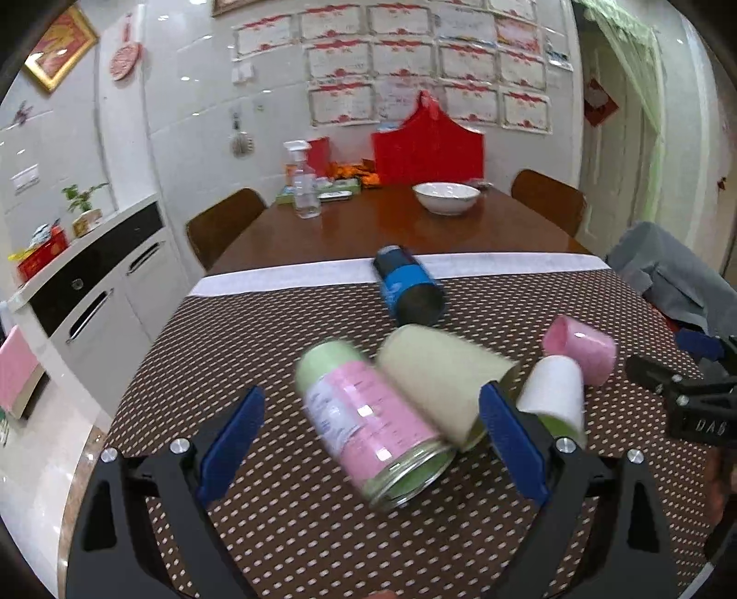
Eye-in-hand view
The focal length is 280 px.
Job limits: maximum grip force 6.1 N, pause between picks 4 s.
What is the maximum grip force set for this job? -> The maximum grip force is 6.1 N.
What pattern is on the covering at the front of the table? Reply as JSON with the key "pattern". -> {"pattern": "small white dots or dashes on dark brown"}
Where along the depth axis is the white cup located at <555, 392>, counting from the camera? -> About 6.8 inches.
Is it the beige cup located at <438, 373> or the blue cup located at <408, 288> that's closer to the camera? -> The beige cup.
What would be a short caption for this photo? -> Open gripper over containers on a dining table
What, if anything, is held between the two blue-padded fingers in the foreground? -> The foreground gripper isn't holding anything; its fingers are open.
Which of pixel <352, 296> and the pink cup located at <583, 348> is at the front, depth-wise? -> The pink cup located at <583, 348>.
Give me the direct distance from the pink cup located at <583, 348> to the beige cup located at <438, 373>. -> About 6.2 inches.
